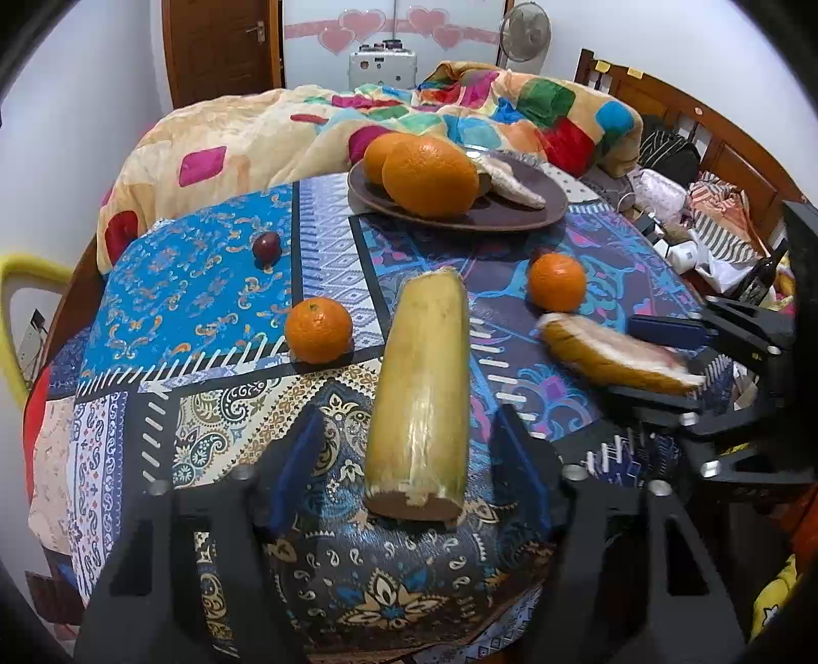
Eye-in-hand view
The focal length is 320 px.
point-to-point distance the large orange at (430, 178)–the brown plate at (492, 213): 3.3 in.
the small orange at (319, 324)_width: 1.3 in.
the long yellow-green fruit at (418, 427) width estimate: 1.3 in.
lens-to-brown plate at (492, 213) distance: 9.4 in.
